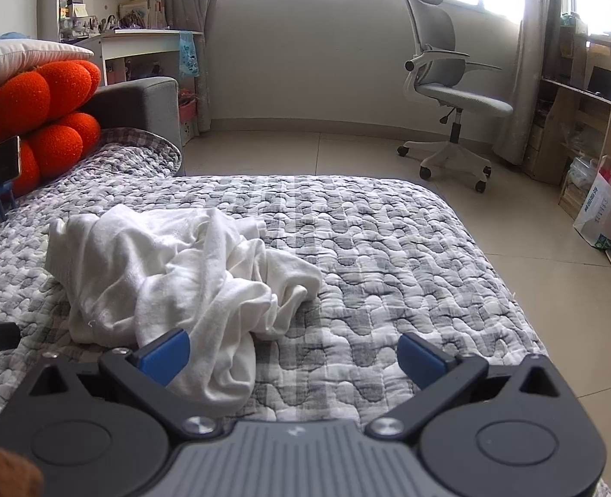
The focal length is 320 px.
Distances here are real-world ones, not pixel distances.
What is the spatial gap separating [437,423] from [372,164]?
5.466ft

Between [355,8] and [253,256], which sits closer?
[253,256]

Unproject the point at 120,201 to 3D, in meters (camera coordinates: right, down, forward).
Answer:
(-0.236, -0.062, 0.358)

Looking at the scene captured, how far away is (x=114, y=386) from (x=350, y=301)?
185mm

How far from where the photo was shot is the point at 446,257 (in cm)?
28.6

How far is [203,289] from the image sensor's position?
0.588ft

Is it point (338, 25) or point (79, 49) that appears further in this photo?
point (338, 25)

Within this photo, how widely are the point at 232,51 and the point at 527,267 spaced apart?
6.688ft

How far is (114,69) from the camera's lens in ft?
4.114

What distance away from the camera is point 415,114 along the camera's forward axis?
1960 millimetres

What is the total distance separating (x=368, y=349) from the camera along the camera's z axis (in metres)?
0.198

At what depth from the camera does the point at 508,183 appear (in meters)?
1.598

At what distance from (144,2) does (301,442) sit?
86.80 inches

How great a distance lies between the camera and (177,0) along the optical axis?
1.454 meters

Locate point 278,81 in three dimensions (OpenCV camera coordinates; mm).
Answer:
(-170, -1100, 1903)

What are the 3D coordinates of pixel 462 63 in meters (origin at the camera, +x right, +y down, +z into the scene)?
(0.901, -1.052, 1.439)

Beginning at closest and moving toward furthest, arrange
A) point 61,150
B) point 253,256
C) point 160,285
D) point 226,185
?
point 160,285 → point 253,256 → point 226,185 → point 61,150

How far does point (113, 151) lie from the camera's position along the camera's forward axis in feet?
1.822

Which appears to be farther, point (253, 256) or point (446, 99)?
point (446, 99)

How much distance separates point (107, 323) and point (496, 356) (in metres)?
0.260

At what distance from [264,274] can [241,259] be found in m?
0.018

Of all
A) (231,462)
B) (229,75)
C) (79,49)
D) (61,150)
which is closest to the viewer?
(231,462)

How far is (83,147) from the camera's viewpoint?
52.4cm
